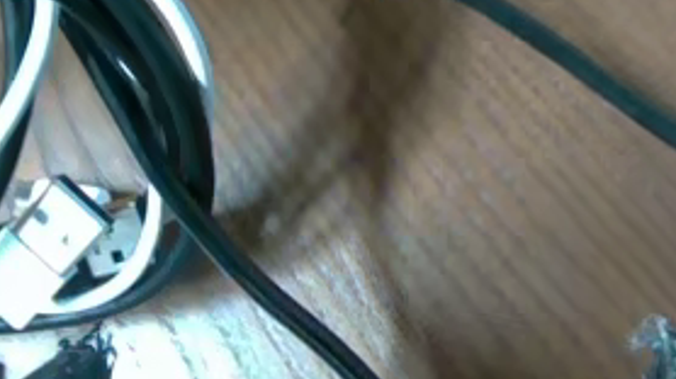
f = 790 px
<question>I'd like the distance from the camera to the spot at column 207, row 363.
a) 28.4cm b) 4.9cm c) 8.8cm d) 15.8cm</question>
<answer>d)</answer>
<question>Along the viewing direction, how far away is the spot at column 339, row 30?
a) 16.8cm b) 32.1cm</question>
<answer>a)</answer>
<question>Quick one: depth of the spot at column 266, row 324?
a) 15.8cm b) 34.2cm c) 7.3cm d) 3.4cm</question>
<answer>a)</answer>
<question>Say how far the spot at column 387, row 54 is from the spot at column 266, row 324.
a) 13.2cm b) 1.3cm c) 2.8cm d) 6.1cm</question>
<answer>d)</answer>
<question>need distance the spot at column 207, row 363 to the spot at column 339, row 30
a) 7.3cm b) 3.9cm</question>
<answer>a)</answer>
